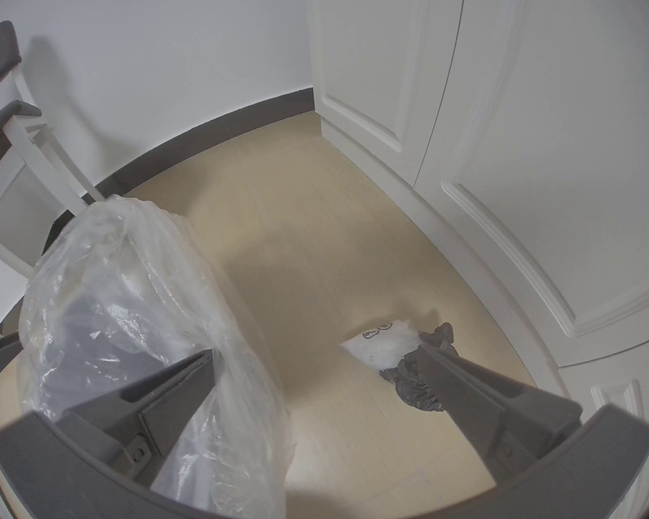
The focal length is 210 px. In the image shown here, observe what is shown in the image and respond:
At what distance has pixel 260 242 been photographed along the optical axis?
1.396 ft

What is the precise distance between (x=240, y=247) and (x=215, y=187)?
0.238 metres

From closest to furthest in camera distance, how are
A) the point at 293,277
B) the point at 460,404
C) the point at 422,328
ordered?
the point at 460,404, the point at 422,328, the point at 293,277

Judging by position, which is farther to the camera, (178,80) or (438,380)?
(178,80)

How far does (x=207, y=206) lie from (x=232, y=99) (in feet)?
1.292

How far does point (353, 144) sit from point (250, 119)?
422 mm

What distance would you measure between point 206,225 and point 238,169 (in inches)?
8.13

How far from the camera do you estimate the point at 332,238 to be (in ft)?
1.388

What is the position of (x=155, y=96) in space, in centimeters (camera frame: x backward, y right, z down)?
(-39.2, -50.2, -48.0)

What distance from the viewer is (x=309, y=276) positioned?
38.6 centimetres

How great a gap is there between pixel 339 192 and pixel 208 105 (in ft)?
1.739

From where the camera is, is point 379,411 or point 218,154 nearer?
point 379,411

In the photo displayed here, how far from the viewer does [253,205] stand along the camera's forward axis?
1.564 ft

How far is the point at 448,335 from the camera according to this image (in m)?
0.257

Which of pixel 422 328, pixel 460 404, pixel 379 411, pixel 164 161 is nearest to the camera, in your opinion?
pixel 460 404

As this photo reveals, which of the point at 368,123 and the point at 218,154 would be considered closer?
the point at 368,123

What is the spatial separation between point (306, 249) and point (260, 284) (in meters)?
0.113

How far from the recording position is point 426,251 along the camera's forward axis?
15.82 inches

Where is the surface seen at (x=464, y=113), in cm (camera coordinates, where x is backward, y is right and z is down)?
(-19.6, 17.8, -18.1)

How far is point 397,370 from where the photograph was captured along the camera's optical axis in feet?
0.694

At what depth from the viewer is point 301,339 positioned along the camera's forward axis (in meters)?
0.333

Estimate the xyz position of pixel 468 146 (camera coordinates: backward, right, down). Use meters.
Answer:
(-0.218, 0.191, -0.146)

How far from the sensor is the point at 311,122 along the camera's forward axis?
0.664 meters
